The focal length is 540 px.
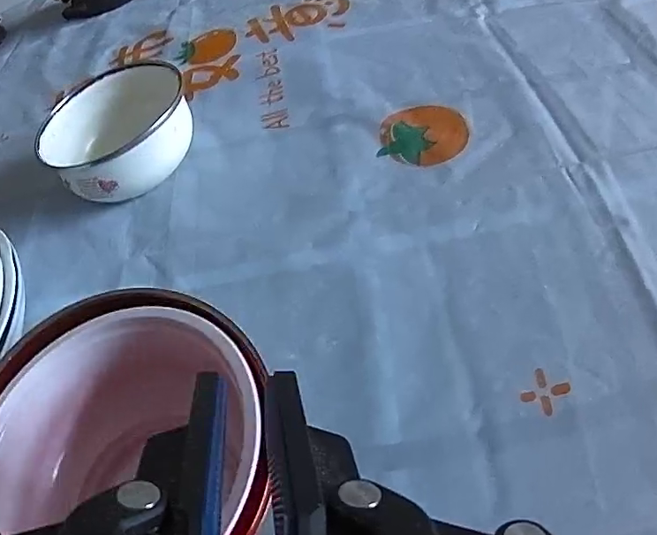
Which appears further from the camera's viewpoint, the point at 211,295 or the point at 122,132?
the point at 122,132

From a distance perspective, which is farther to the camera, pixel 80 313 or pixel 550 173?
pixel 550 173

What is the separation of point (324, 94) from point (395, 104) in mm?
51

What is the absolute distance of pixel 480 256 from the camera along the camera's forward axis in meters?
0.251

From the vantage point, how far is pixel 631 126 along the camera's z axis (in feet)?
0.921

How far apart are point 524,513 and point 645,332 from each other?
0.313 feet

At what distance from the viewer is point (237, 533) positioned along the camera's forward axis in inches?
5.10

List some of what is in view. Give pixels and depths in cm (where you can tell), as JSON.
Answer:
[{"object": "white enamel bowl", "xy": [118, 133]}, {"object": "pink bowl", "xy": [101, 400], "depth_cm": 19.4}]

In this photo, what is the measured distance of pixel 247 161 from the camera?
32.5cm

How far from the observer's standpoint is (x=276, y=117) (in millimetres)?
346

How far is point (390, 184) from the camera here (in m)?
0.290

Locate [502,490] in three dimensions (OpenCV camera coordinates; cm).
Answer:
(6.8, 8.3, 18.6)

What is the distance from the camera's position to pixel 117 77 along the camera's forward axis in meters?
0.343

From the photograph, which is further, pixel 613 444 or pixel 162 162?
pixel 162 162

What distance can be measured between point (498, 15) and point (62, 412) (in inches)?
15.44

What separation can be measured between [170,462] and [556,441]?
0.161 meters

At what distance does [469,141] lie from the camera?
0.298 m

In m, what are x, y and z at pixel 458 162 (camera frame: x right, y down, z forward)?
(0.073, -0.057, 0.290)
